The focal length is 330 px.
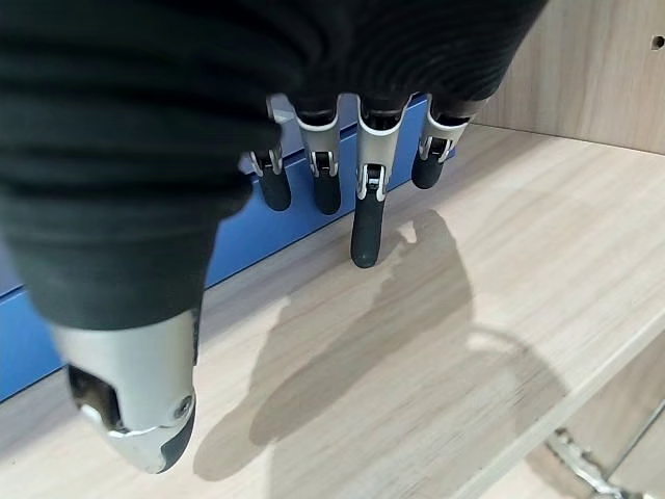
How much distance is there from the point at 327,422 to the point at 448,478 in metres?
0.040

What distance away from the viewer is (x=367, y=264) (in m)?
0.165

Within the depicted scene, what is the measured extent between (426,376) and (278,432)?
57 mm

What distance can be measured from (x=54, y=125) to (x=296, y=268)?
14.0cm

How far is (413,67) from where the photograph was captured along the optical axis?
0.213ft

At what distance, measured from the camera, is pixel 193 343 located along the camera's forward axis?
0.243 ft

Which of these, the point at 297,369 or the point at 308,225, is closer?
the point at 297,369

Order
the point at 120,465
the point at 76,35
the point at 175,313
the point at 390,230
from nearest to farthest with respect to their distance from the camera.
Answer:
the point at 76,35, the point at 175,313, the point at 120,465, the point at 390,230

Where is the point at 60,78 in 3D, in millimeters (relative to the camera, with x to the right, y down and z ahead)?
(-31, -22, 39)

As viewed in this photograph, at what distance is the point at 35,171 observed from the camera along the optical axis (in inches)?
1.80

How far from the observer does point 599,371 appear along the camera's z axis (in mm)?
105

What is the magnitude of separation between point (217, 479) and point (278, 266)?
10.2 cm

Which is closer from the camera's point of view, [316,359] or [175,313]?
[175,313]

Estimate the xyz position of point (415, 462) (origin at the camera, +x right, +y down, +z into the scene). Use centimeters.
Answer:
(3.0, 5.9, 9.8)

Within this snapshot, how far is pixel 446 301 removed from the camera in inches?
5.62

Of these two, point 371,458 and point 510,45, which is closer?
point 510,45

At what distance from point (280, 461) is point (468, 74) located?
0.404ft

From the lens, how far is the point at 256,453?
0.371 feet

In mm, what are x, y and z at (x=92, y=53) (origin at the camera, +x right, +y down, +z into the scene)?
(-26, -25, 39)

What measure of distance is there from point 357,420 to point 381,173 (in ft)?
0.324

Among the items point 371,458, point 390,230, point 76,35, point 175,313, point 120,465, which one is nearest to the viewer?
point 76,35

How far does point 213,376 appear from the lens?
0.139 m

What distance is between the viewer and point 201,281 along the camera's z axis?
0.214 ft
